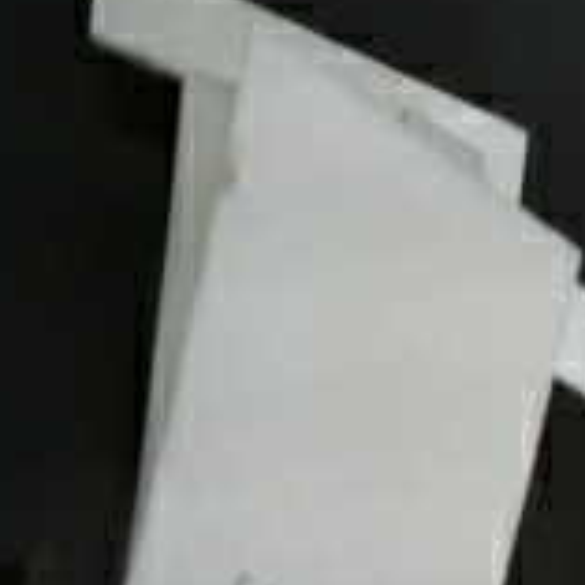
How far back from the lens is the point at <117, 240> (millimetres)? 248 mm
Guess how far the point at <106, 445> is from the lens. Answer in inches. 9.9 in
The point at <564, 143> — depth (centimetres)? 25.8 cm
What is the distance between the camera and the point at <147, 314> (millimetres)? 249 mm
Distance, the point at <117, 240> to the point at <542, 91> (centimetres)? 18.7 cm
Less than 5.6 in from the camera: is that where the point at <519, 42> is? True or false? false
